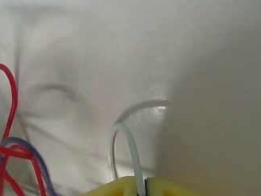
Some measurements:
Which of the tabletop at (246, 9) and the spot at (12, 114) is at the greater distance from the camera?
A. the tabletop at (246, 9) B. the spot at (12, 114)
B
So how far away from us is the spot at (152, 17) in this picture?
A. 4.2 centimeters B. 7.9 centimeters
B
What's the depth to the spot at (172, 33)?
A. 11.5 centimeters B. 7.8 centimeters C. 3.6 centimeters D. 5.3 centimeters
B
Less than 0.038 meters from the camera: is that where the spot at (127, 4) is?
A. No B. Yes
A
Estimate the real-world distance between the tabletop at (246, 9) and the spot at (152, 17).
2.3 centimeters
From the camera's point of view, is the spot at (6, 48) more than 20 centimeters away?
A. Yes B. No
B
